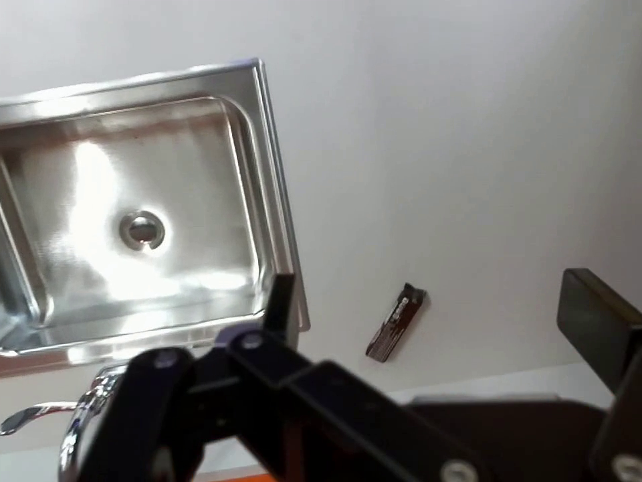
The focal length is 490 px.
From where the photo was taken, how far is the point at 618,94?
0.606 metres

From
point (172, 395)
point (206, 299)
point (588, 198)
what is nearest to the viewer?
point (172, 395)

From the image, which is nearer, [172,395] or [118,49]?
[172,395]

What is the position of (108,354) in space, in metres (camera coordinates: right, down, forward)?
(-0.300, 0.160, 0.703)

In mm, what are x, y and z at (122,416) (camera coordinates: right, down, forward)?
(-36, 32, 91)

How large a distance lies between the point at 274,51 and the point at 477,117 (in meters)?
0.265

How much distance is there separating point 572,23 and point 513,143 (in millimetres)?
154

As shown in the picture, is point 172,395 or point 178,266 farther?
point 178,266

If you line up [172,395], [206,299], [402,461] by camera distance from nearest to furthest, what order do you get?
[402,461] < [172,395] < [206,299]

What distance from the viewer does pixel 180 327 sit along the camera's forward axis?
0.700 meters

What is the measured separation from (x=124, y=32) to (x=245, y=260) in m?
0.353

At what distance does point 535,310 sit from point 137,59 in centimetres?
62.8

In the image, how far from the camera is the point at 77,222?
0.743 m

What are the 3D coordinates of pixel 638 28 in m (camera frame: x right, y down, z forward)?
(0.389, -0.260, 0.582)

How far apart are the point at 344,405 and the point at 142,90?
0.587m

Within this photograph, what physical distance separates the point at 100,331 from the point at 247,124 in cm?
37.6

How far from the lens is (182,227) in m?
0.754

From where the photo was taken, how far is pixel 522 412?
8.9 centimetres

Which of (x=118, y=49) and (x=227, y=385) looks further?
(x=118, y=49)

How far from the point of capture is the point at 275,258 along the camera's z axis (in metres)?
0.666

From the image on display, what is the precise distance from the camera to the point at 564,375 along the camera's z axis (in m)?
0.726

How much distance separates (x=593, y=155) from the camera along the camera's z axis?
63.1cm

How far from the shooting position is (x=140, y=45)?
57.7cm
